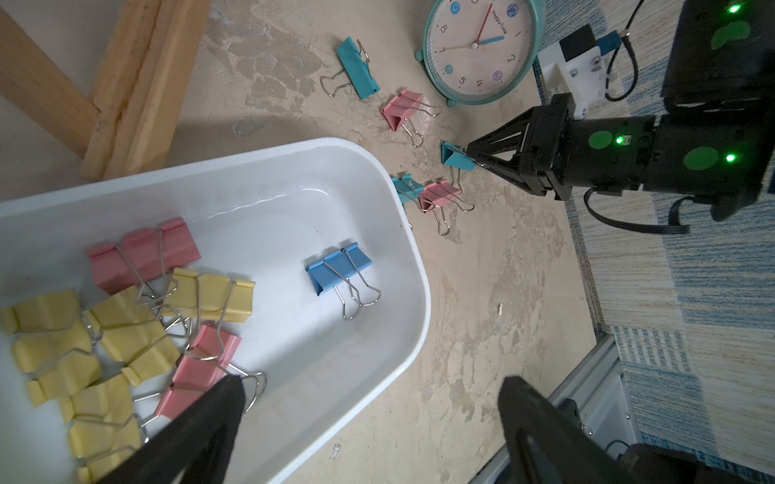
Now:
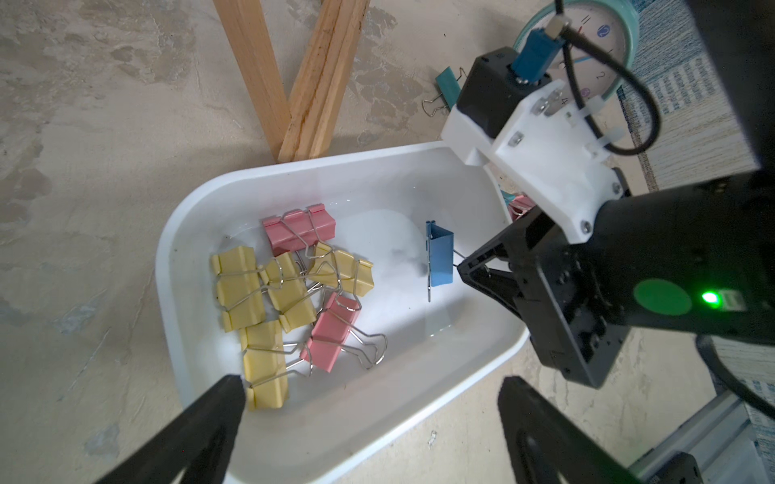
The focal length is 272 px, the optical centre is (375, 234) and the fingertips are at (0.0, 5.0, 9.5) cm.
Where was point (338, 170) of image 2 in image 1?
[193, 182]
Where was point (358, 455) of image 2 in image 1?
out of view
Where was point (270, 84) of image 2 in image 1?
[27, 72]
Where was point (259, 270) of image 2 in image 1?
[84, 317]
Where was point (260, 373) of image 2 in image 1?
[93, 448]
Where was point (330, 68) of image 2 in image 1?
[159, 39]
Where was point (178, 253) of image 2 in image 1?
out of view
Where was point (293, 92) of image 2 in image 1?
[99, 74]
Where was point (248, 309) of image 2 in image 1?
[62, 376]
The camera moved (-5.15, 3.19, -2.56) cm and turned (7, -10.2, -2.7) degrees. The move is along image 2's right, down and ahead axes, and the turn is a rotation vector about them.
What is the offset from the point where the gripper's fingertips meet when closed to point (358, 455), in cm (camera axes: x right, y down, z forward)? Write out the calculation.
In image 1: out of view, so can't triangulate
Estimated depth ≈ 14.4 cm
Right of the camera ≈ -0.9 cm
Down from the camera ≈ 11.0 cm
Offset = (right, down, depth) - fingertips = (-0.9, 11.0, 14.4) - (0.0, 5.0, 9.5) = (-0.9, 6.0, 4.9) cm
If I closed now, would that point be between the fingertips? no
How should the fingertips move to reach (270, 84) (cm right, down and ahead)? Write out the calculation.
In image 1: (27, 72)
Lens distortion: small
Corrected for the turn = (27, 72) rotated by (-7, 10.2, 2.7) degrees = (151, 125)
Parallax in x = 151 - 270 = -119 px
Pixels from centre = 151 - 375 = -224 px
Depth = (focal length * move right - pixels from centre * move ahead) / parallax = (272 * (-5.15) - (-224) * (-2.56)) / (-119) = (-1400.8 - 573.44) / (-119) = -1974.24 / (-119) = 16.6 cm
Right of the camera ≈ -6.4 cm
Down from the camera ≈ -8.6 cm
Offset = (right, down, depth) - fingertips = (-6.4, -8.6, 16.6) - (0.0, 5.0, 9.5) = (-6.4, -13.6, 7.1) cm
If I closed now, would that point be between the fingertips? no
